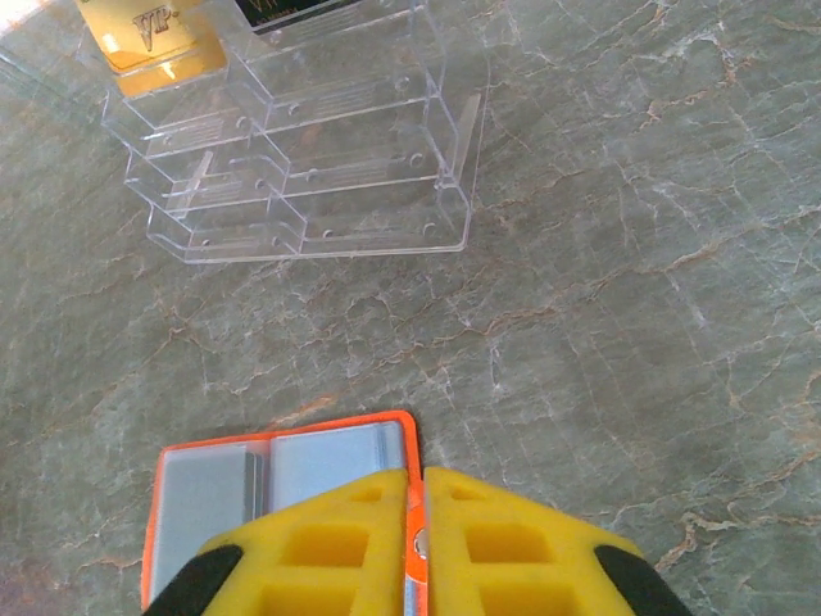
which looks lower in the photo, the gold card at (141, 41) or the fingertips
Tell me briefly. In the photo, the fingertips appear lower than the gold card at (141, 41).
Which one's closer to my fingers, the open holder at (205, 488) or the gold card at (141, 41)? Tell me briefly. The open holder.
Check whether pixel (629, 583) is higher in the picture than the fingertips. No.
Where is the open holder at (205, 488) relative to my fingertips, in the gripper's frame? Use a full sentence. It's 4.0 inches left, 4.4 inches down and 4.2 inches forward in the gripper's frame.
